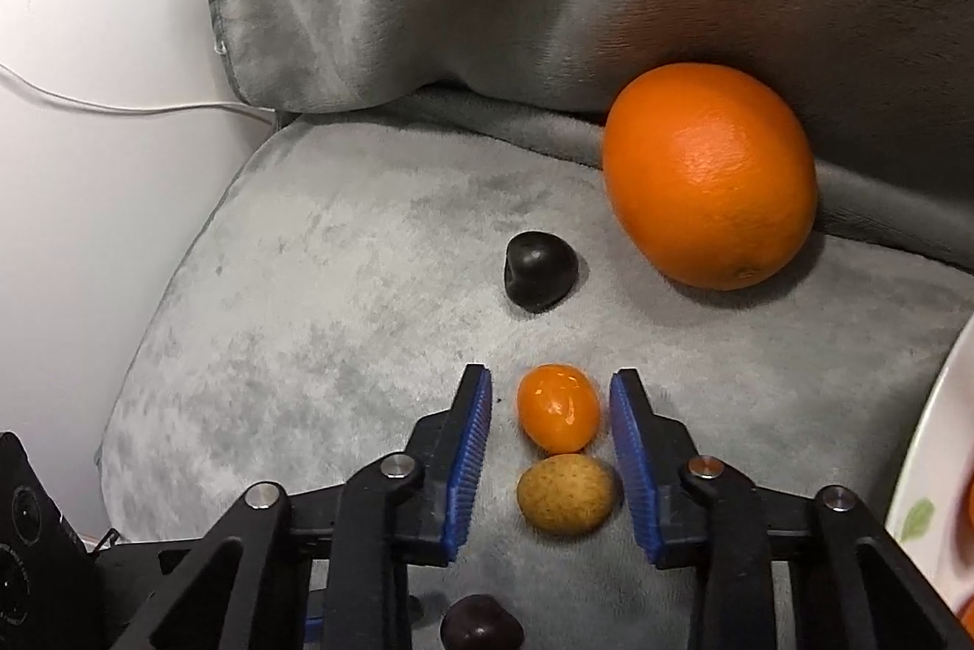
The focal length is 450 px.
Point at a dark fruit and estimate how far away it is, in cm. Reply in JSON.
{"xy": [540, 261], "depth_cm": 15.0}
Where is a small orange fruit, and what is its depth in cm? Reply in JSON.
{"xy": [556, 397], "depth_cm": 12.6}
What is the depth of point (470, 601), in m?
0.107
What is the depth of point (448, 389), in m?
0.160
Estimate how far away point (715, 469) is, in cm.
7.5
